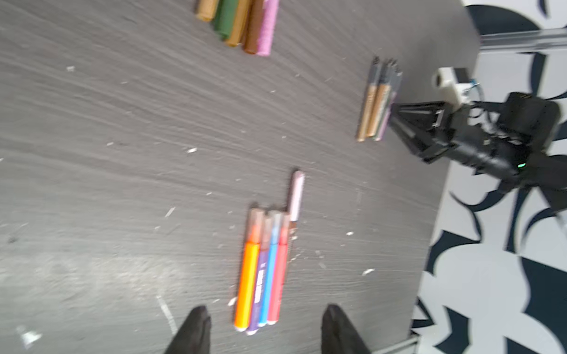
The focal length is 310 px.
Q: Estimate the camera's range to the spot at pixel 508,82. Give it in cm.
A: Around 81.3 cm.
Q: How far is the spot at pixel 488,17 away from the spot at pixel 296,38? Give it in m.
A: Around 0.661 m.
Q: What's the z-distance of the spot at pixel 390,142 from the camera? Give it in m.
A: Roughly 0.566 m from the viewpoint.
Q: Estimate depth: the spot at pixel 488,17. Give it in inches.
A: Approximately 30.0 in.
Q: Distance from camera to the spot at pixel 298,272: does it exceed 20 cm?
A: Yes.
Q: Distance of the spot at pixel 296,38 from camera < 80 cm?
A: Yes.
